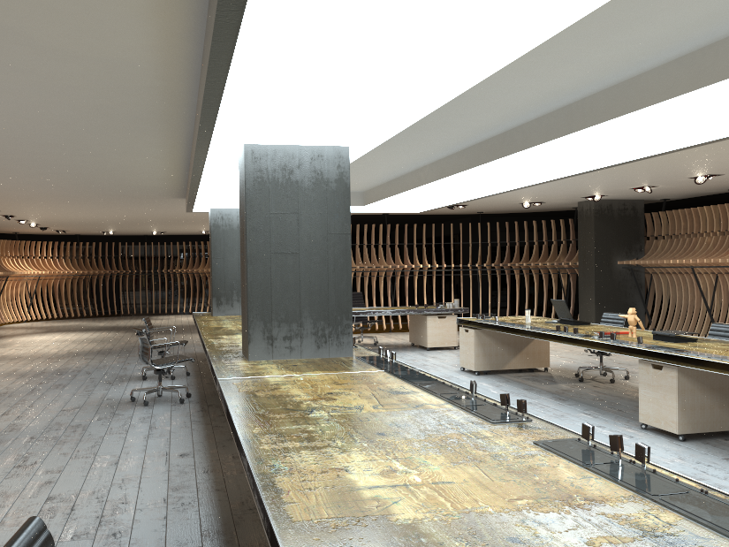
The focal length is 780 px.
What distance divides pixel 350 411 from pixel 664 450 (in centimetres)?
333

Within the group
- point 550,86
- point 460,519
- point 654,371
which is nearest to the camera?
point 460,519

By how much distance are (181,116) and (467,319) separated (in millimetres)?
5771

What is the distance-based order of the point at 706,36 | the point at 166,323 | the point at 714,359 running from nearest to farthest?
the point at 706,36, the point at 714,359, the point at 166,323

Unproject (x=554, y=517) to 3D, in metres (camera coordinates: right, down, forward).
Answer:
(0.57, 0.73, 2.32)

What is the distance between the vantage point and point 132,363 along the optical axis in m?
12.8

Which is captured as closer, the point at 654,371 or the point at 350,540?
the point at 350,540

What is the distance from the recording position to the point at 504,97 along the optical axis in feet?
19.5

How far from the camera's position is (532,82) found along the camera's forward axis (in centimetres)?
547

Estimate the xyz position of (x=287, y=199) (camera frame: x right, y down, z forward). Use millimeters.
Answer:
(-641, -618, 6549)

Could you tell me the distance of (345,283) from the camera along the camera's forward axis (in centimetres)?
667

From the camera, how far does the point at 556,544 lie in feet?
6.87

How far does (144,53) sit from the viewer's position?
4625 millimetres

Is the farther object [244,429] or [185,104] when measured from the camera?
[185,104]

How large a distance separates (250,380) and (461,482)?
2855 mm

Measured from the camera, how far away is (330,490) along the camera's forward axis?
2.65m

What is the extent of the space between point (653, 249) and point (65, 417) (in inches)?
458

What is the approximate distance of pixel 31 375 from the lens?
38.0 feet

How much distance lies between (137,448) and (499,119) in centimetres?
420

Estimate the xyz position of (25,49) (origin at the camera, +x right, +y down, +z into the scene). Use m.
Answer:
(-1.94, -1.28, 4.51)

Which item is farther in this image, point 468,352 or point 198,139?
point 468,352

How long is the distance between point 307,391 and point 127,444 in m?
2.72

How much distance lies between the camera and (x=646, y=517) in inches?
90.9
